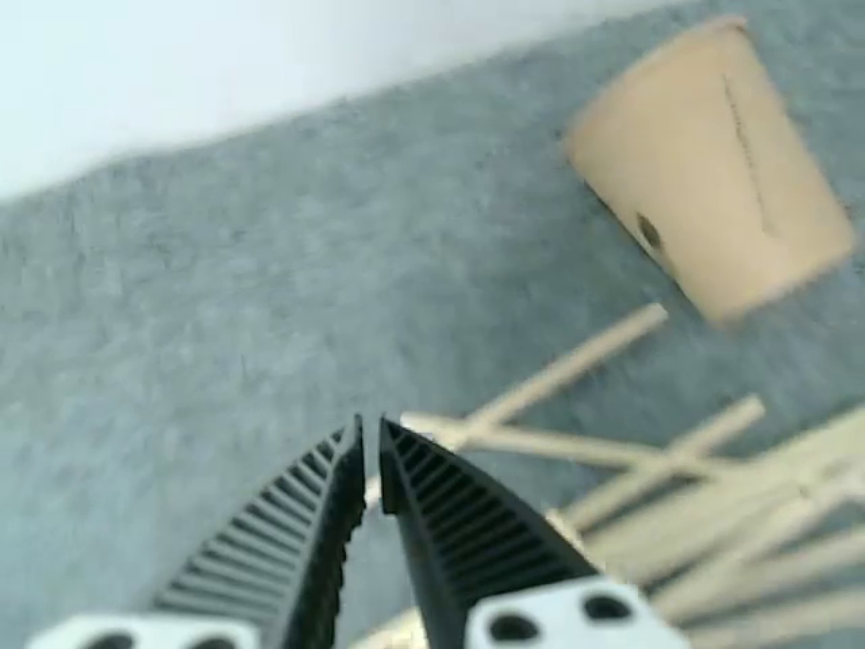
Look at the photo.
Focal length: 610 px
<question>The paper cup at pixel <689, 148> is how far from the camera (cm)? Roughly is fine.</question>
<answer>Maybe 19 cm.</answer>
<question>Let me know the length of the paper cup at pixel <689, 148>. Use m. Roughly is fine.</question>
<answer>It's 0.09 m long.</answer>
